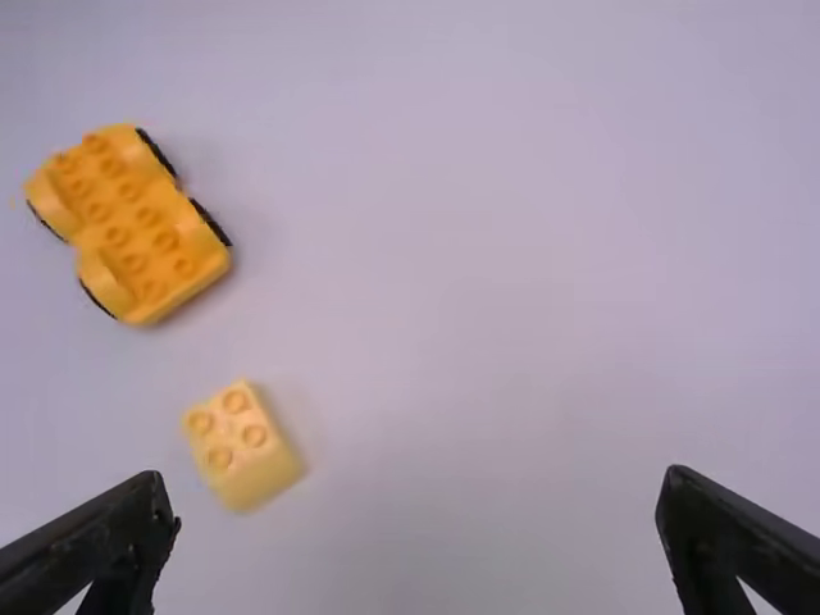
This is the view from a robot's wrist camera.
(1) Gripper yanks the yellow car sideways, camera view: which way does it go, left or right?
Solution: right
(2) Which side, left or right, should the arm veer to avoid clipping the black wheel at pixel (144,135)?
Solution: right
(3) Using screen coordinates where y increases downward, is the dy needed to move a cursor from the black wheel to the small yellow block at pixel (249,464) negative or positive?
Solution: positive
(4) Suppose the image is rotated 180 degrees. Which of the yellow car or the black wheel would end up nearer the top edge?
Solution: the yellow car
